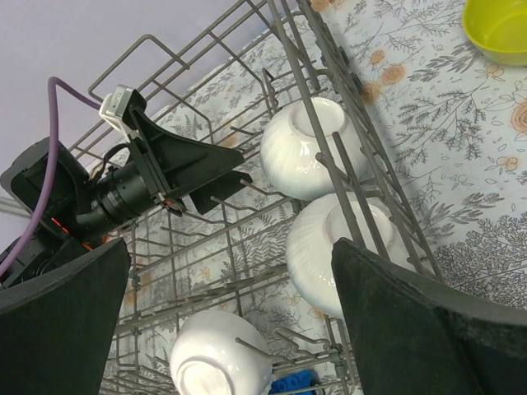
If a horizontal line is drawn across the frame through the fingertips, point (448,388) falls below it.
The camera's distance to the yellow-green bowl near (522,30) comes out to 36.1 centimetres.
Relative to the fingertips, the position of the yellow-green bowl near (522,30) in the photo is higher.
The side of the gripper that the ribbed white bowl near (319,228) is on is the right.
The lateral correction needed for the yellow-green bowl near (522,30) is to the right.
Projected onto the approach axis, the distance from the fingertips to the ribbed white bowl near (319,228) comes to 9.5 centimetres.
